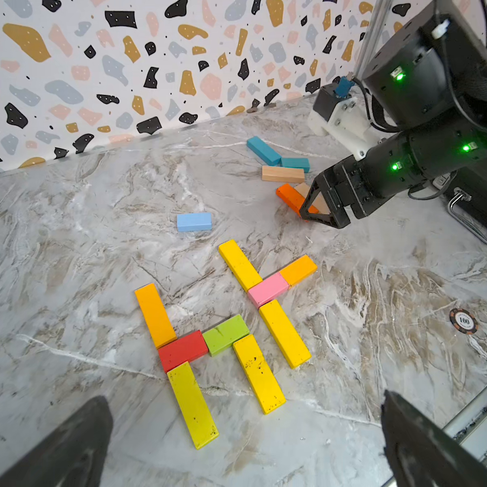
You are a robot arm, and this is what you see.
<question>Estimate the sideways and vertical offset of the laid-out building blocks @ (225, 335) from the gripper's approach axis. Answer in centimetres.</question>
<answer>2.7 cm left, 17.5 cm down</answer>
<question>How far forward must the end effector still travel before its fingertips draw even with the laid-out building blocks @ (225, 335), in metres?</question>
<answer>Roughly 0.224 m</answer>
